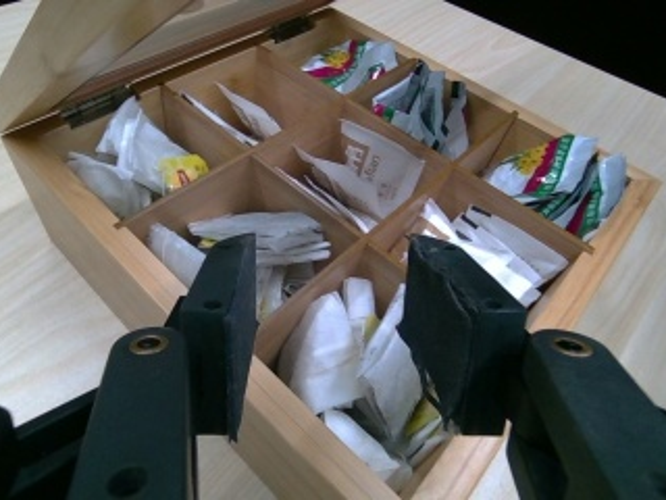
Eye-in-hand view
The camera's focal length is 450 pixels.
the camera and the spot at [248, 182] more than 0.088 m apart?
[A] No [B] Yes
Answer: [B] Yes
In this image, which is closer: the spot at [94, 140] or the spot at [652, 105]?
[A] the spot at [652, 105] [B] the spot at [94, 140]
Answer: [B] the spot at [94, 140]
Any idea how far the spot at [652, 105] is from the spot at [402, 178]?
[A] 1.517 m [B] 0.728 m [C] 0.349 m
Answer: [C] 0.349 m
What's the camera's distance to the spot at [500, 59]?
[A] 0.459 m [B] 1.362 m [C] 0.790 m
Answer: [A] 0.459 m
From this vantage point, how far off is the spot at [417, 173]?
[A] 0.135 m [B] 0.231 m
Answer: [B] 0.231 m
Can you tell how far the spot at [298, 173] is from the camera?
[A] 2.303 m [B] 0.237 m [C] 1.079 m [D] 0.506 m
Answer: [B] 0.237 m
